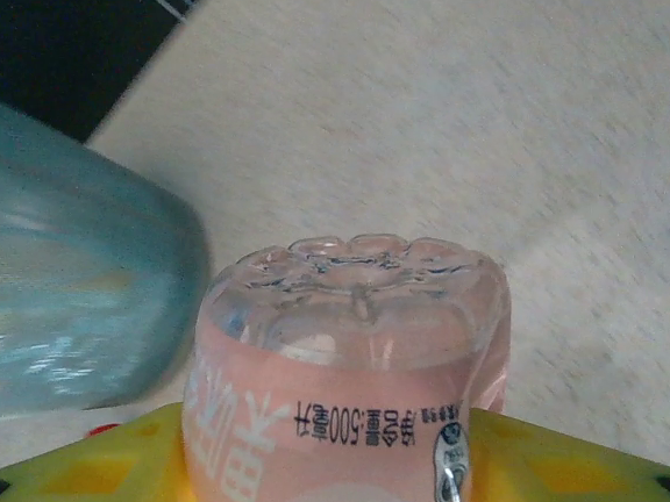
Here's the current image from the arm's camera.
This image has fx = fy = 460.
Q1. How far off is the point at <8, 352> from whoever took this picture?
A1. Approx. 0.264m

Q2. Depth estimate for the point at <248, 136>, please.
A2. Approx. 0.415m

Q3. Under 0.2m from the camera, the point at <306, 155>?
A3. No

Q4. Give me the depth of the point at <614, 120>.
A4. Approx. 0.270m

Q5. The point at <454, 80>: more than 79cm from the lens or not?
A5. No

